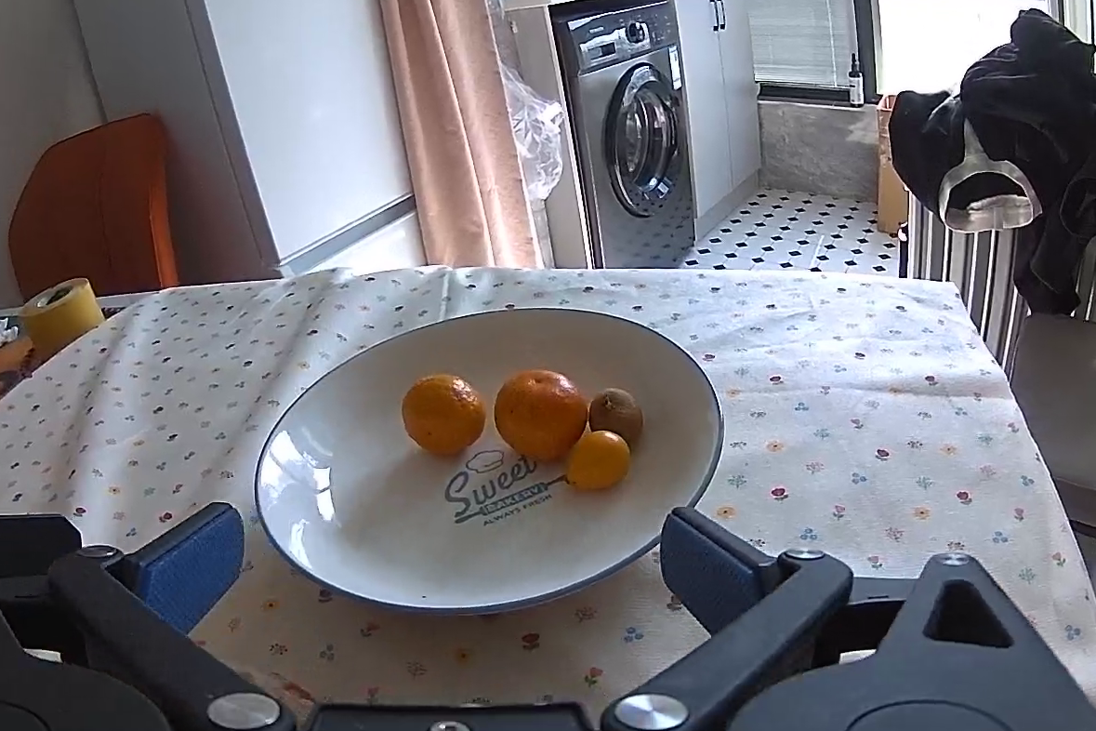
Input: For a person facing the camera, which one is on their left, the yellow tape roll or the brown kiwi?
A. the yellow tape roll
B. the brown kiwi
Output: B
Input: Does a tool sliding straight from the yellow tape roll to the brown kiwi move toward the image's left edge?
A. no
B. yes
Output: A
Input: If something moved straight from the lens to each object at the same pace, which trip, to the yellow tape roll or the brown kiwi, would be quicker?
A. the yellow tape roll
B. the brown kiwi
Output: B
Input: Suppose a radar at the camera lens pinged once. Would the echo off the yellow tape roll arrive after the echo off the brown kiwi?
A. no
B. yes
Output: B
